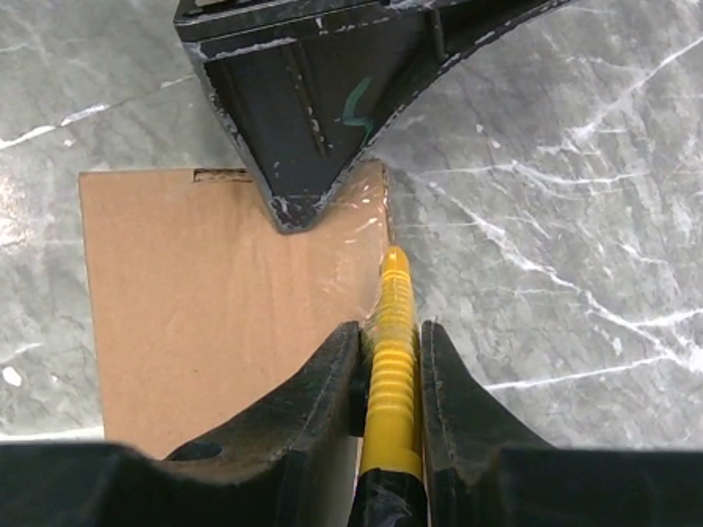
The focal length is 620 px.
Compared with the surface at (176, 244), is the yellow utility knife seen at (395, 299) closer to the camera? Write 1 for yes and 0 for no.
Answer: 1
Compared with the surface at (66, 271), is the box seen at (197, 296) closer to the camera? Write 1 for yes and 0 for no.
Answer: 1
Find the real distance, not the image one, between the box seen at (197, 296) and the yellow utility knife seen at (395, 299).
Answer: ~8.3 cm
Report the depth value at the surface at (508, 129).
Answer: ~29.2 cm
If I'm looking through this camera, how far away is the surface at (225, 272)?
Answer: ~21.3 cm
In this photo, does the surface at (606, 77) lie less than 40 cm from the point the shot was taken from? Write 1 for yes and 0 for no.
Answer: 1
